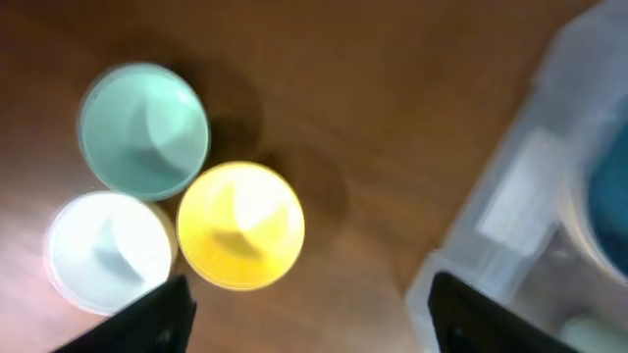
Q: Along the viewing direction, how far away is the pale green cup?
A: 13.3 inches
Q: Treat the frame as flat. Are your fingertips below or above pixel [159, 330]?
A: above
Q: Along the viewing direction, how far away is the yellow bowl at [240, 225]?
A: 13.6 inches
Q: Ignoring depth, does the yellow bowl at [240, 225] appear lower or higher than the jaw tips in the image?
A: higher
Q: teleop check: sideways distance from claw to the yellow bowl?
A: left 3.2 inches
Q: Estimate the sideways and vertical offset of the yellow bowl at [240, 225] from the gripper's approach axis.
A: left 3.2 inches and down 4.9 inches
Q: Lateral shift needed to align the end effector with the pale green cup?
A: left 7.2 inches
